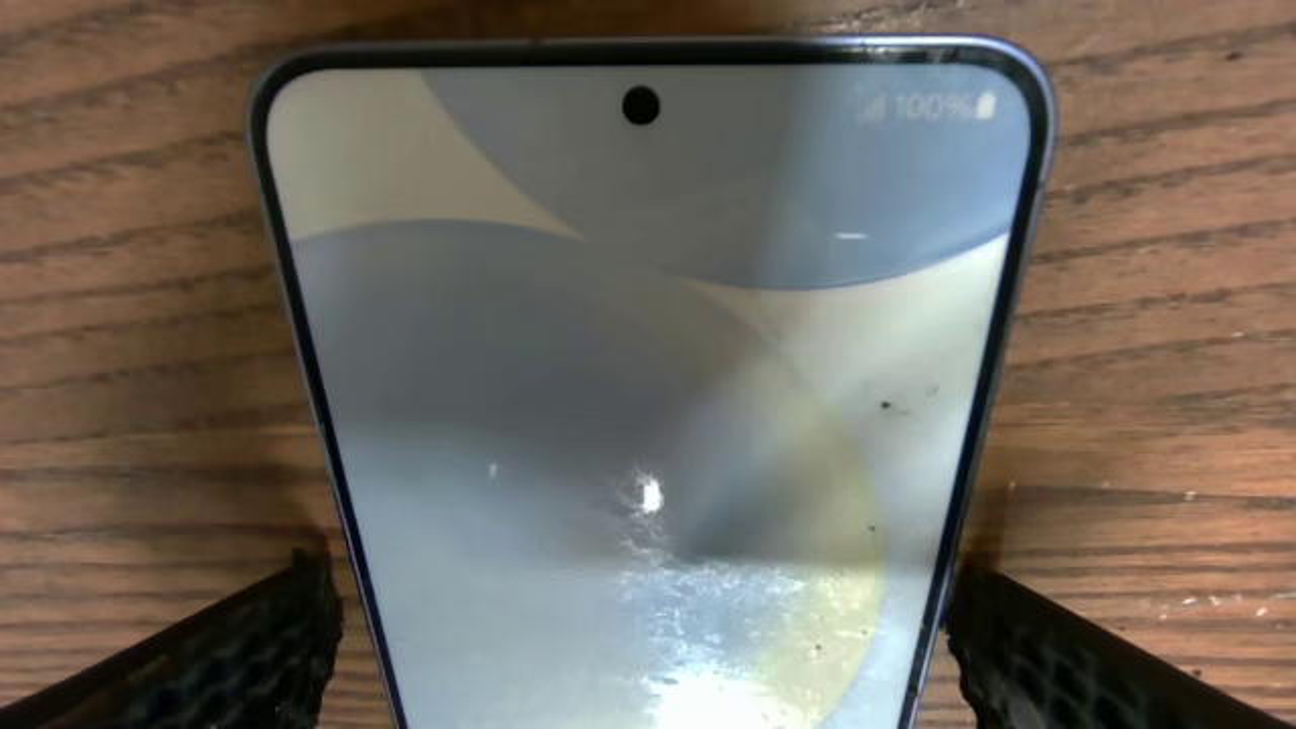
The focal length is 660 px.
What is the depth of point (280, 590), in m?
0.08
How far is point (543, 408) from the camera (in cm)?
7.5
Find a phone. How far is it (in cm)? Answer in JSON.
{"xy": [651, 250], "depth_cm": 6.7}
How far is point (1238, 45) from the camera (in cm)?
6.4
